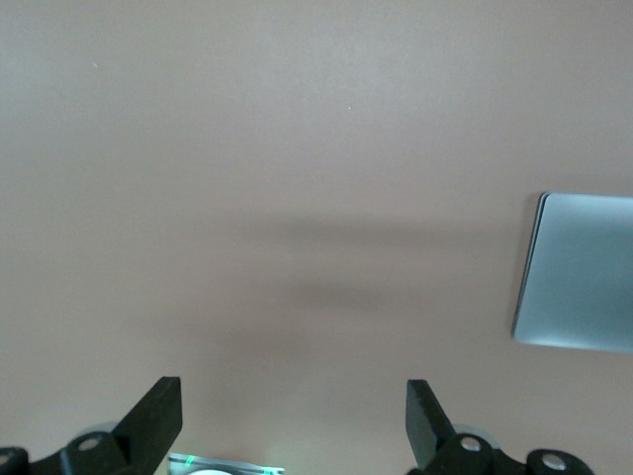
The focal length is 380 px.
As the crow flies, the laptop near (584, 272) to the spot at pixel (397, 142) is 11.7 in.
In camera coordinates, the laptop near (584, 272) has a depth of 19.5 in.
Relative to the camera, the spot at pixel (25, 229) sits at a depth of 21.6 in.
